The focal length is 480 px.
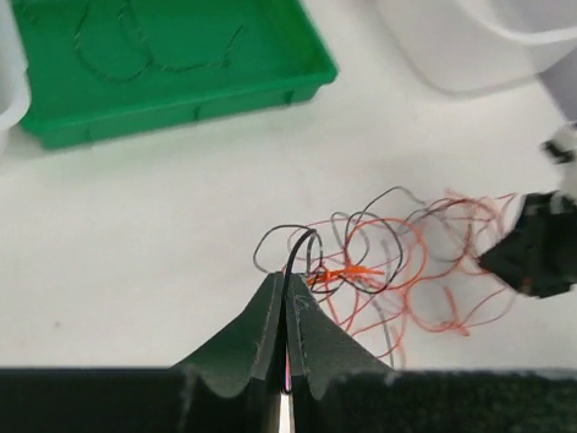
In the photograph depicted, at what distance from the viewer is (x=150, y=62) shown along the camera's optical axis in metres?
0.606

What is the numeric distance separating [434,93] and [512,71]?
0.126 metres

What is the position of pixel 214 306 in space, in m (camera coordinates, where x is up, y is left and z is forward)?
(-0.094, 0.077, 0.500)

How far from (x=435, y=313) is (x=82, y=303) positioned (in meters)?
0.393

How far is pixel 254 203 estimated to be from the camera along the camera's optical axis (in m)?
0.566

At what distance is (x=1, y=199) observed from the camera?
1.596ft

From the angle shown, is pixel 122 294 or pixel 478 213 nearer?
pixel 122 294

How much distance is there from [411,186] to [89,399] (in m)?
0.640

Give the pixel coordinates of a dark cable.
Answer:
(294,248)

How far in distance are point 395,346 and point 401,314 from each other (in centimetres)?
3.9

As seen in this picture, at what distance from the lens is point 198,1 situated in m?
0.672

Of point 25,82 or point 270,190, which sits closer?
point 25,82

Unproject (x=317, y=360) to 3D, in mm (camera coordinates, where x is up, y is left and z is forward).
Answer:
(-24, -5, 80)

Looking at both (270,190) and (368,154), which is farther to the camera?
(368,154)

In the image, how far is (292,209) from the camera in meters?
0.576

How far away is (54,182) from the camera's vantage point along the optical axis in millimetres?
509

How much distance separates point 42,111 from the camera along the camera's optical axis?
21.21 inches

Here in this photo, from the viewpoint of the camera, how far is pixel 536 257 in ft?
1.467
